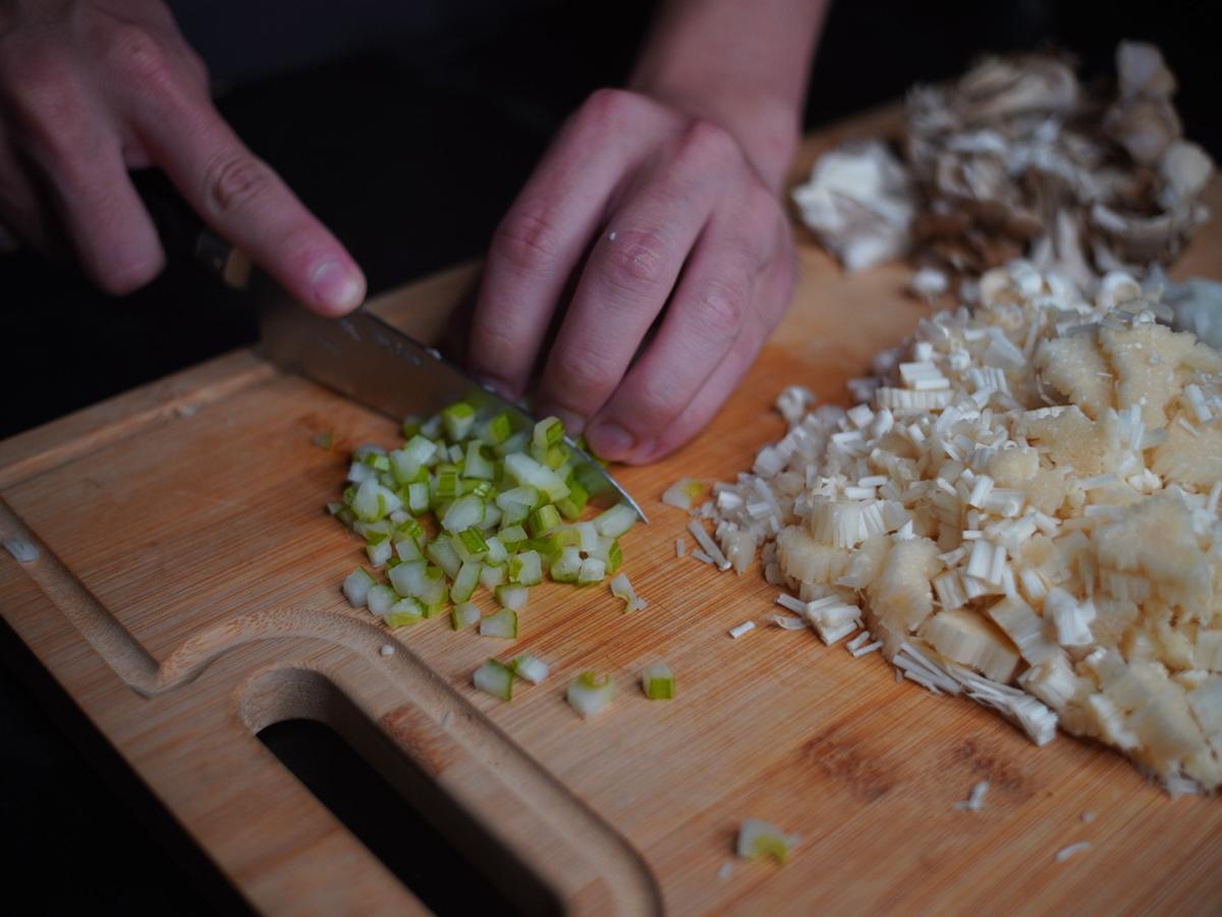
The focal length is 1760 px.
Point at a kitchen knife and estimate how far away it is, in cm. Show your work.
Position in the image: (389, 369)
Edges: (261, 314), (646, 520)
Size in the image = sqrt((646 - 261)^2 + (520 - 314)^2) = 437 px
Physical size ≈ 11.5 cm
Depth = focal length * physical size / size in the image = 1760 * 11.5 / 437 = 46.3 cm
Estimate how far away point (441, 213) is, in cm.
57.6
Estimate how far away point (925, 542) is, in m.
0.41
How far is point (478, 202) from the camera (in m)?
0.58
